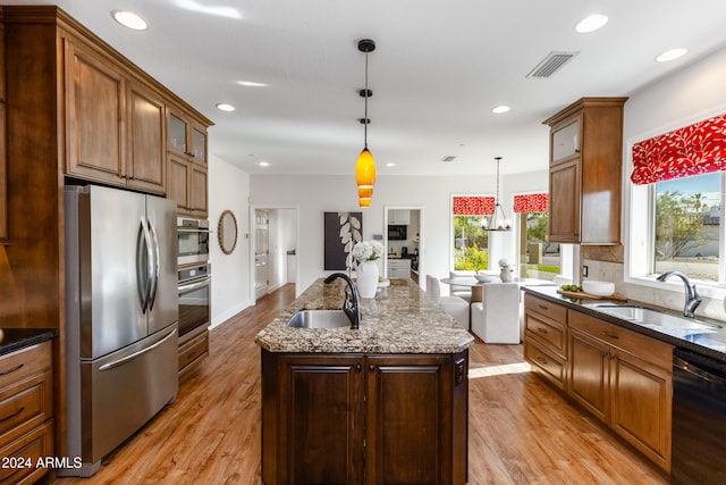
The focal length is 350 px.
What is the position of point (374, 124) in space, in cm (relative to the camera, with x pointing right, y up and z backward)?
(13, 130, -382)

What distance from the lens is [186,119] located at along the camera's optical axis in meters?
3.30

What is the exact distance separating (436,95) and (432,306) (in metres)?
1.81

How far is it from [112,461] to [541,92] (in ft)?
13.7

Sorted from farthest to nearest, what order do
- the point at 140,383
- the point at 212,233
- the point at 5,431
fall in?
the point at 212,233, the point at 140,383, the point at 5,431

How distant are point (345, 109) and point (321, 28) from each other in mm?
1315

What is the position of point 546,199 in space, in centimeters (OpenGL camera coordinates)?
(341, 80, -648)

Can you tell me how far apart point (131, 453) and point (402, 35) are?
3184 millimetres

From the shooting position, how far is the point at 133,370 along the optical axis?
2346 millimetres

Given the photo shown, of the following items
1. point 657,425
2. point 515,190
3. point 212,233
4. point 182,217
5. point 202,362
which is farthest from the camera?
point 515,190

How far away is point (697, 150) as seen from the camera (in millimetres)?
2398

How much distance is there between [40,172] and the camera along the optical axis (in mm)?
1960

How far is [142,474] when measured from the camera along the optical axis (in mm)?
2098

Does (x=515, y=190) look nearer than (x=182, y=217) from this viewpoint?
No

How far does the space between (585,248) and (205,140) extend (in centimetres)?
418

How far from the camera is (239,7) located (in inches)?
73.1

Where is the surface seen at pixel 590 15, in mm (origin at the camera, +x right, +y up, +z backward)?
(1249, 1246, -1912)

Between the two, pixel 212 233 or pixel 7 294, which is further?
pixel 212 233

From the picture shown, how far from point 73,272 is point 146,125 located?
127cm

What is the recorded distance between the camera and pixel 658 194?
2982 mm

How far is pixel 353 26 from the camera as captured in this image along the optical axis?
79.7 inches

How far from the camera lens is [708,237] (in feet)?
8.32

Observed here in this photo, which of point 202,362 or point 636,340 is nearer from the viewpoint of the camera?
point 636,340
